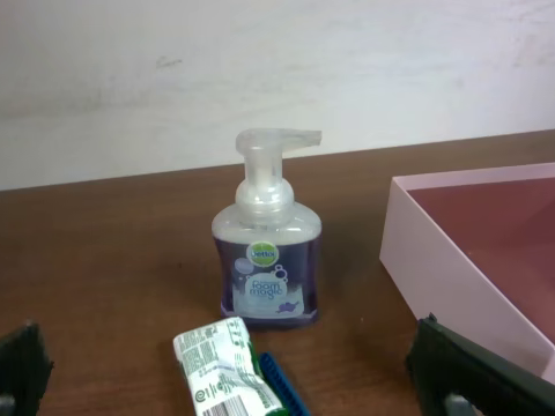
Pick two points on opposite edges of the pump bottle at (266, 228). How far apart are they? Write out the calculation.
Physical size: about 8.0 cm
Edge pixels: (212, 228), (320, 228)
Size in pixels = 320 - 212 = 108 px
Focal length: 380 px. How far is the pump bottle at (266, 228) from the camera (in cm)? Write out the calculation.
Distance = focal length * physical size / size in pixels = 380 * 8.0 / 108 = 28.1 cm
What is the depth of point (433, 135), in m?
0.636
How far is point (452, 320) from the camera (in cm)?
25.1
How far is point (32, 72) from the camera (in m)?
0.540
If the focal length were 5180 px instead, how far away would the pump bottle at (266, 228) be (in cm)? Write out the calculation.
Distance = focal length * physical size / size in pixels = 5180 * 8.0 / 108 = 383.7 cm
